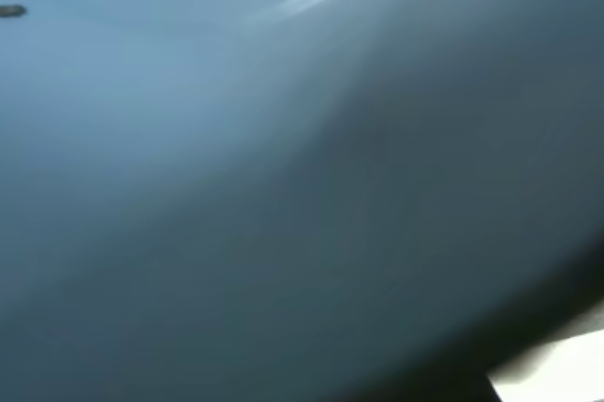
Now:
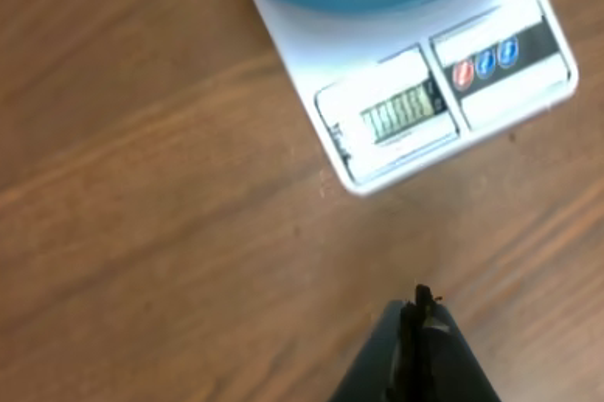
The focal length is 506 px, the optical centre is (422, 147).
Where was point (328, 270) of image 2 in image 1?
out of view
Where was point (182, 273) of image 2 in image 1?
out of view
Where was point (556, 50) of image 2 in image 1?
out of view
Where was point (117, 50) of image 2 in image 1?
out of view
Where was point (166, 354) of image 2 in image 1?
out of view
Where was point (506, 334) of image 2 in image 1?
out of view
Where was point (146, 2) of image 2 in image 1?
out of view
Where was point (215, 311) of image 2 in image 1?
out of view
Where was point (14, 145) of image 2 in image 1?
out of view
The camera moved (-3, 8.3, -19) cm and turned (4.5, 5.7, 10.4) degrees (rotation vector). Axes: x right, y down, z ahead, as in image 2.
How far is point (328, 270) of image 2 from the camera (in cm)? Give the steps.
In image 1: out of view, so can't triangulate
Depth by eye: about 30.0 cm
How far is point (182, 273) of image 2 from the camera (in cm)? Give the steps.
In image 1: out of view, so can't triangulate
Depth by eye: about 29.9 cm
